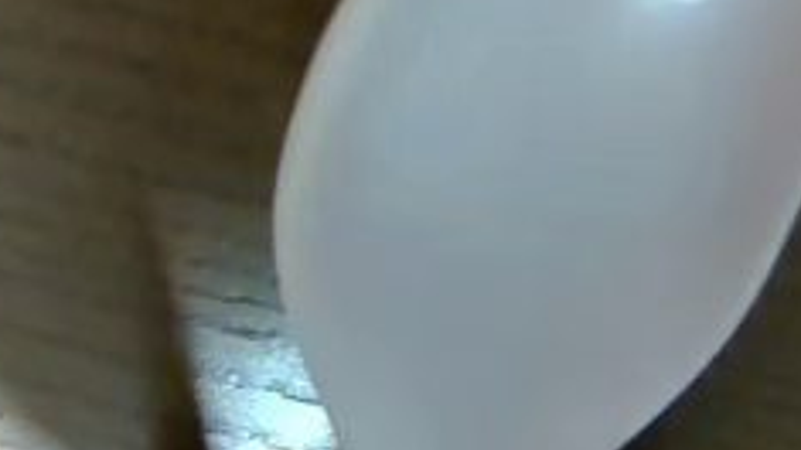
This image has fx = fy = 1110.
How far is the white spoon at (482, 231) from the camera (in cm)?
7.6
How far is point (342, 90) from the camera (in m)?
0.067
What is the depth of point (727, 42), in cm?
6.5
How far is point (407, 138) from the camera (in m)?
0.068
